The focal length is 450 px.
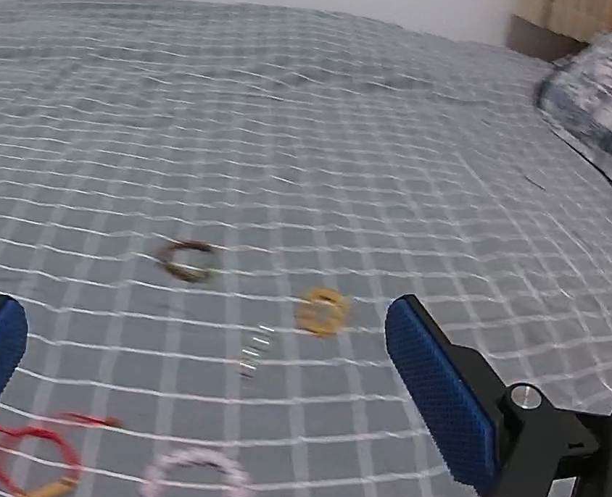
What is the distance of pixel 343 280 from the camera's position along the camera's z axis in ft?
1.493

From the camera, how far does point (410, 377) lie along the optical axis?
10.8 cm

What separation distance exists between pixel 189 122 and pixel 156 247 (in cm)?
33.0

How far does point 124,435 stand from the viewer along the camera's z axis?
0.289 m

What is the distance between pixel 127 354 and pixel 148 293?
0.069 m

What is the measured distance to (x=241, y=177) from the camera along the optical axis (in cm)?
58.2

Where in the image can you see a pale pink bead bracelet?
[196,493]

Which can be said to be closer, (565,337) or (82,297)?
(82,297)

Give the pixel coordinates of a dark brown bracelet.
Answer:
(188,261)

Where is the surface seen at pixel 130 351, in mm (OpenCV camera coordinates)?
(-139, 88, 341)

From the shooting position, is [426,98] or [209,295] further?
[426,98]

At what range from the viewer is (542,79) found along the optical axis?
1.050m

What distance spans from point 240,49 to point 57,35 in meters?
0.454

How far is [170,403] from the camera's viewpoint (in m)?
0.317

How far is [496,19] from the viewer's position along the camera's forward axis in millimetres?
1166

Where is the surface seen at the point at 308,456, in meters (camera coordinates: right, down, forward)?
(0.008, 0.155, 0.308)

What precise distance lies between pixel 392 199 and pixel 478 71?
2.167 ft

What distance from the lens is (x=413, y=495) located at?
0.968 ft

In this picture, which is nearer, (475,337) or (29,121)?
(475,337)
